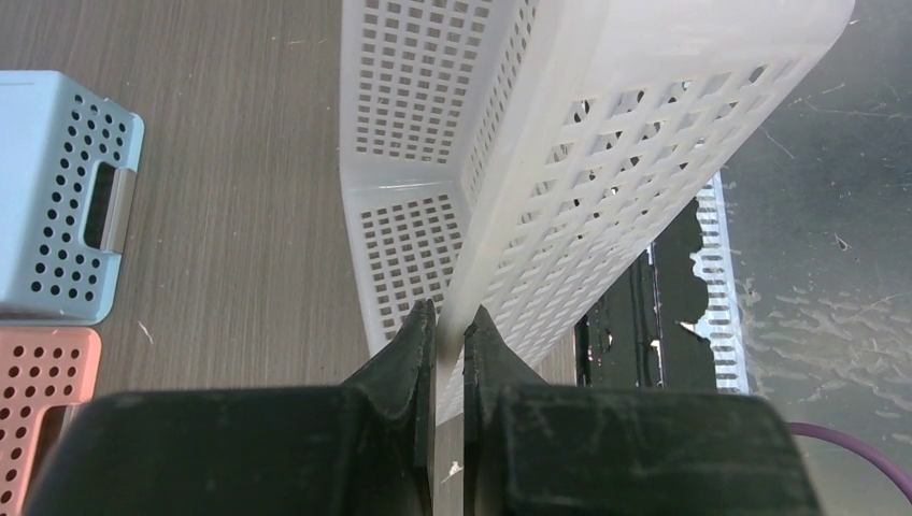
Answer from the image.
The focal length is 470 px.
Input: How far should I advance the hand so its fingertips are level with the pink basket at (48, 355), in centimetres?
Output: about 9.4 cm
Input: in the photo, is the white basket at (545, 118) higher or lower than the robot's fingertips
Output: higher
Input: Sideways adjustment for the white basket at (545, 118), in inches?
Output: right: 0.8 in
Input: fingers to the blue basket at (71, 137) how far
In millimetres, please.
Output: about 411 mm
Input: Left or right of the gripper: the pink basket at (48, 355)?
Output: left
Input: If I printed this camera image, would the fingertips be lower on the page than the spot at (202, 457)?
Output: no
